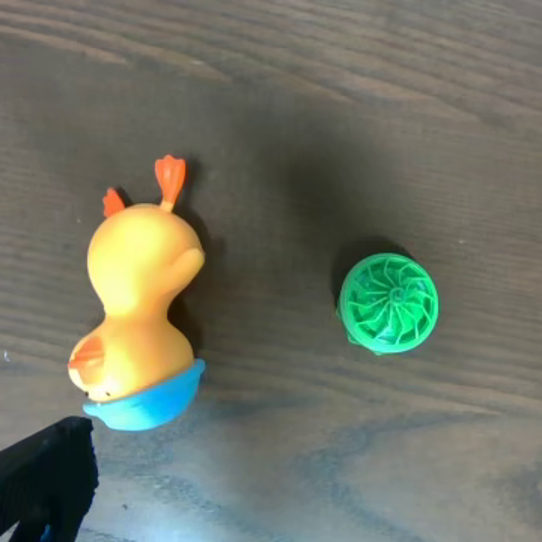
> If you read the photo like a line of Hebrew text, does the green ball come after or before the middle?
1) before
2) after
1) before
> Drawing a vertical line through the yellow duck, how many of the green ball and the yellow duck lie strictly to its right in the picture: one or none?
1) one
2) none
1) one
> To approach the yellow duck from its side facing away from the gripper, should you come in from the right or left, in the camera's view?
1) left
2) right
1) left
